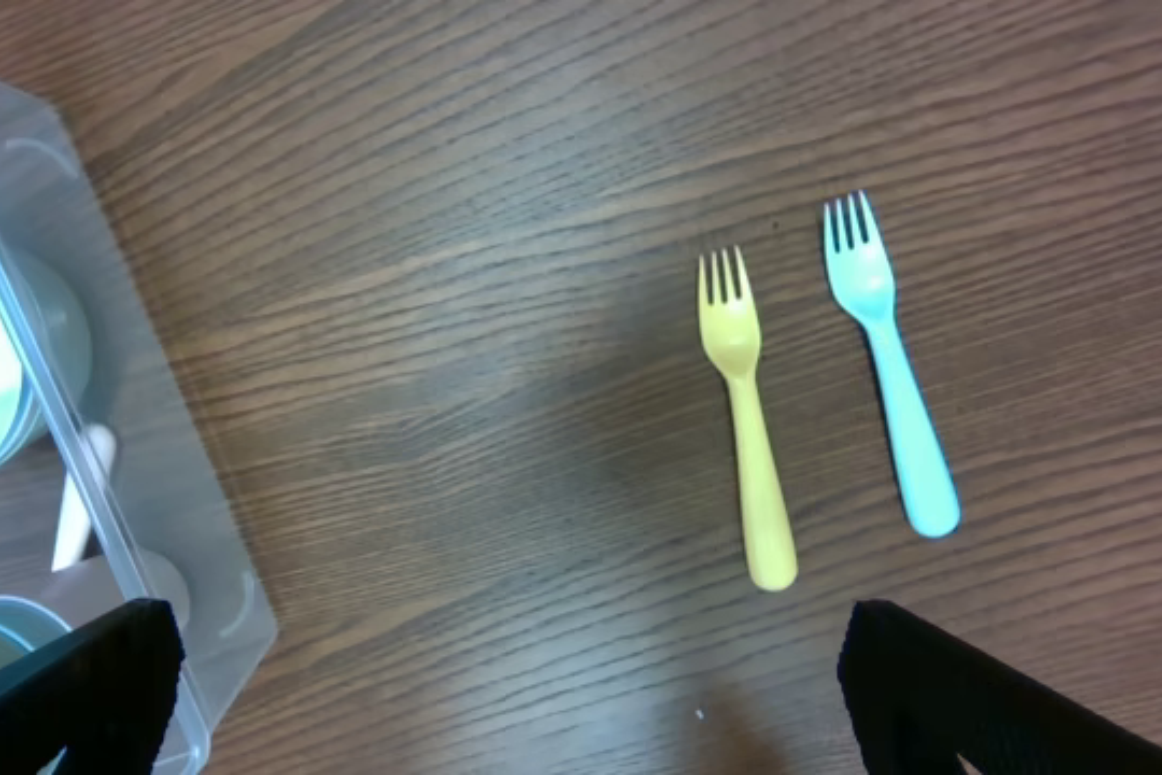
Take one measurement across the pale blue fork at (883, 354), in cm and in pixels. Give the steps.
Real size ≈ 15.7 cm
Opposite edges: (839, 200), (936, 537)
Apparent size = √((936 - 839)² + (537 - 200)²) = 351 px
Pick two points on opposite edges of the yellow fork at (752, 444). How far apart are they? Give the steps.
Real size ≈ 15.7 cm
Opposite edges: (714, 254), (781, 587)
Apparent size = √((781 - 714)² + (587 - 254)²) = 340 px
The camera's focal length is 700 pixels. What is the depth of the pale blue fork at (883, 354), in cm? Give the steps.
Distance from the camera = focal length × real size / apparent size = 700 × 15.7 / 351 = 31.3 cm
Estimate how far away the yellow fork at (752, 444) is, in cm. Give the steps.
Distance from the camera = focal length × real size / apparent size = 700 × 15.7 / 340 = 32.3 cm
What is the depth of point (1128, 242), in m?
0.292
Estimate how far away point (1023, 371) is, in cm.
30.5
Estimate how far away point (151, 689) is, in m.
0.089
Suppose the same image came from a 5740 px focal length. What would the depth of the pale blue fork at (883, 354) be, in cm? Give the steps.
Distance from the camera = focal length × real size / apparent size = 5740 × 15.7 / 351 = 256.7 cm
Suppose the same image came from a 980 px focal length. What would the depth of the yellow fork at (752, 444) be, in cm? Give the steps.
Distance from the camera = focal length × real size / apparent size = 980 × 15.7 / 340 = 45.3 cm
